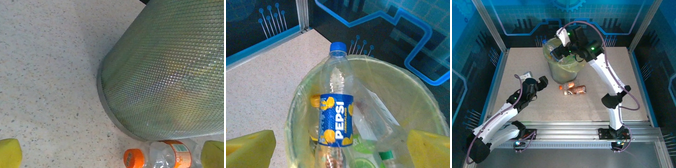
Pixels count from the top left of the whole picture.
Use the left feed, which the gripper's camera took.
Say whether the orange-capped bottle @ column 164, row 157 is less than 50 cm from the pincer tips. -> Yes.
